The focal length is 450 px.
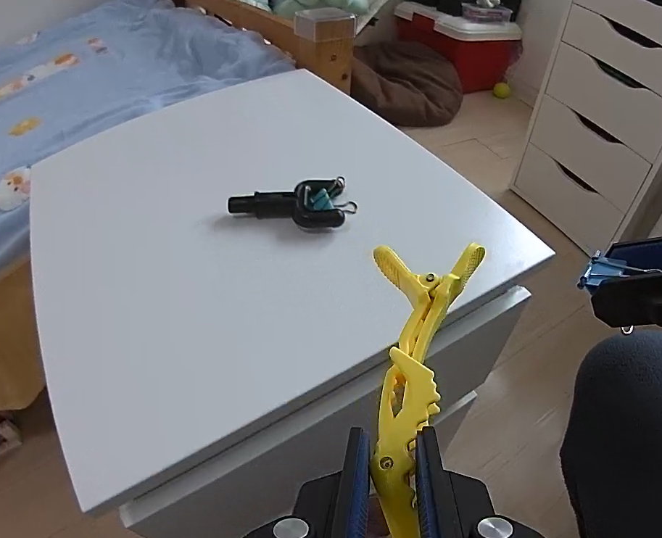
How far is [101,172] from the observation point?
0.38 m

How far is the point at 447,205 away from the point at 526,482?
542mm

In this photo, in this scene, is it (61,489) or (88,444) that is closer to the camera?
(88,444)

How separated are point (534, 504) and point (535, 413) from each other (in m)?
0.17

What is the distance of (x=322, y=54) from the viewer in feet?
1.78

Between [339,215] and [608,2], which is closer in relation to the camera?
[339,215]

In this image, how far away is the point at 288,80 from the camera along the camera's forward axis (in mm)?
501

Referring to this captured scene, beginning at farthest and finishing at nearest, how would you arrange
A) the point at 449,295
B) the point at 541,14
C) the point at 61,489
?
the point at 541,14, the point at 61,489, the point at 449,295

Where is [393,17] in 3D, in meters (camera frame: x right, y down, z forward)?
(0.211, -1.023, 1.587)

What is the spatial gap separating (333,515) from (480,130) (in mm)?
1515

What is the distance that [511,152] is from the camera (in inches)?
51.99

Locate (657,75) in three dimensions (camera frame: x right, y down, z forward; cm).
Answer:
(62.1, -42.1, 65.6)

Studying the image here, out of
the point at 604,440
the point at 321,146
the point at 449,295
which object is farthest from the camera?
the point at 321,146

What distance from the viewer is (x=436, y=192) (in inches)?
13.54

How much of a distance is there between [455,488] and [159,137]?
1.400 ft

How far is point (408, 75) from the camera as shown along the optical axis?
1.44 meters

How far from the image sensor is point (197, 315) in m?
0.26

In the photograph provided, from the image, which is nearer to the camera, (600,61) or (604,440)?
(604,440)

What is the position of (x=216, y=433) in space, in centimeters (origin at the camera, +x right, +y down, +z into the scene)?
(-6.0, 8.0, 21.0)

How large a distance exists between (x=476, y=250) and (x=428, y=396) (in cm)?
5.4

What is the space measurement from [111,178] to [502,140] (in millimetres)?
1307

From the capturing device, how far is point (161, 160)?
0.38 metres

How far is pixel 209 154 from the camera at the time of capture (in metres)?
0.39
